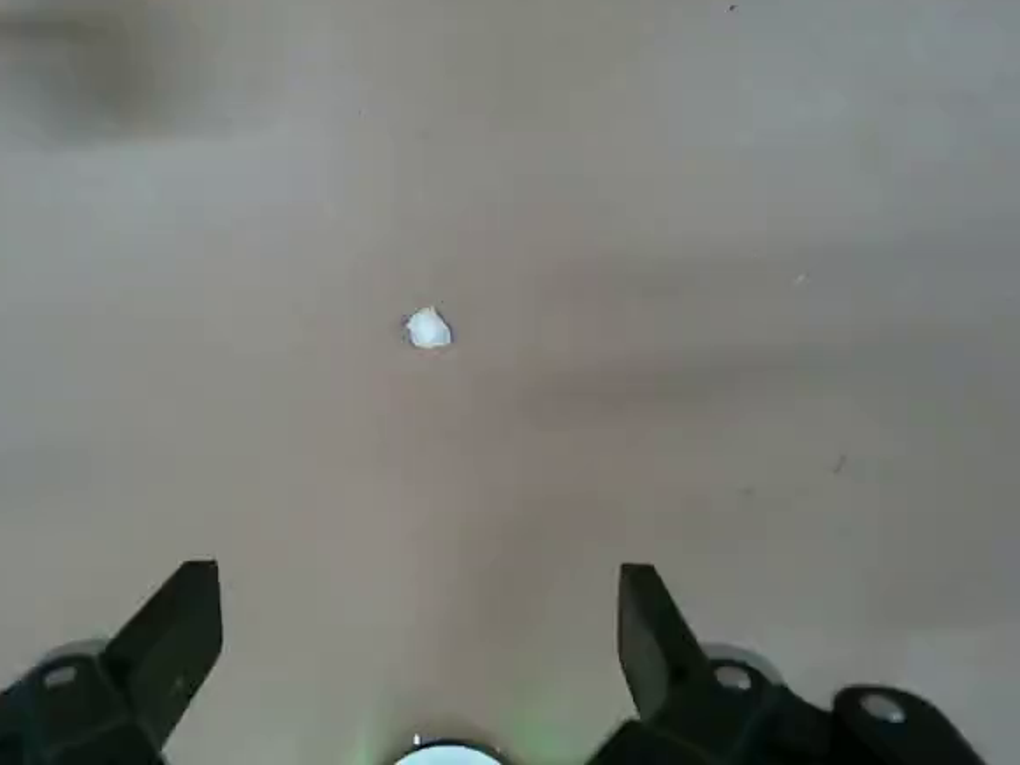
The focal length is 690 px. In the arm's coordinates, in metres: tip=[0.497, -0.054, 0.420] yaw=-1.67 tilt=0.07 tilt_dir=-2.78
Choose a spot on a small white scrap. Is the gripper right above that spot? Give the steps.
Small white scrap: at (428, 333)
Spot straight below the gripper: (443, 318)
Error right in the picture ≈ -0.013 m
Error up in the picture ≈ -0.011 m
Picture right, in the arm's axes = (cos(yaw), sin(yaw)) = (cos(-1.67), sin(-1.67)) = (-0.099, -0.995)
Picture up, in the arm's axes = (-sin(yaw), cos(yaw)) = (0.995, -0.099)
Move = error right × picture right + error up × picture up = -0.013 × (-0.099, -0.995) + (-0.011) × (0.995, -0.099) = (-0.010, 0.014) m
Target = tip + move = (0.497, -0.054) + (-0.010, 0.014) = (0.487, -0.040) m
Length of the move = √((-0.010)² + 0.014²) = 0.017 m
Lined up (within 0.02 m)? 0.017 < 0.02, so yes
